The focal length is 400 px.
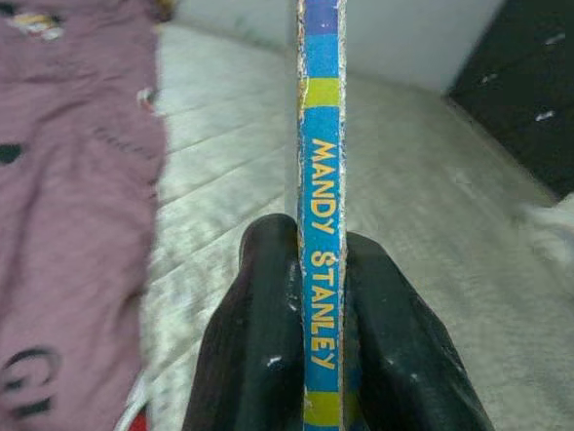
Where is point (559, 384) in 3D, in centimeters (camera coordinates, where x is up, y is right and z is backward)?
(-25.8, 41.6, -60.2)

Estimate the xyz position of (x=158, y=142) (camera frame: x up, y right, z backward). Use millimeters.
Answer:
(127, -225, -690)

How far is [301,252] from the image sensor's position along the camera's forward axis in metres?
0.069

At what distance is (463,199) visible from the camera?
97.3 cm

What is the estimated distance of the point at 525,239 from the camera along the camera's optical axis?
91.8 centimetres

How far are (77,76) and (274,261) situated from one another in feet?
2.703

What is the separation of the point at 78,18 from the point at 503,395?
1.110 meters

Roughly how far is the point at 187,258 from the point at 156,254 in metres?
0.041

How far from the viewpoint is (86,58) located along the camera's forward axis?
31.33 inches

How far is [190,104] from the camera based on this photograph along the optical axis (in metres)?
0.850

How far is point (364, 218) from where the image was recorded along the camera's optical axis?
752 millimetres

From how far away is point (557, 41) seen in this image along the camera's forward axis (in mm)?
1174

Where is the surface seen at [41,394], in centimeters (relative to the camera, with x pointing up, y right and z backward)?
(-15.5, -21.3, -34.2)

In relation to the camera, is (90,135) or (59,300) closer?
(59,300)

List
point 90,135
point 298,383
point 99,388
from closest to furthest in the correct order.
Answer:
1. point 298,383
2. point 99,388
3. point 90,135

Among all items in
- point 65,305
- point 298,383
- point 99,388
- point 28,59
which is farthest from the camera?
point 28,59

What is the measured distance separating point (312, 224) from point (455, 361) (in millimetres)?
31

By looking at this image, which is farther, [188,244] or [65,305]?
[188,244]

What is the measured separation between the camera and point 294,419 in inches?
2.41

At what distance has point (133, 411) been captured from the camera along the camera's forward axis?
0.361 m

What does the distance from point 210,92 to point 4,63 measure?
392 millimetres

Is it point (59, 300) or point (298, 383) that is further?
point (59, 300)
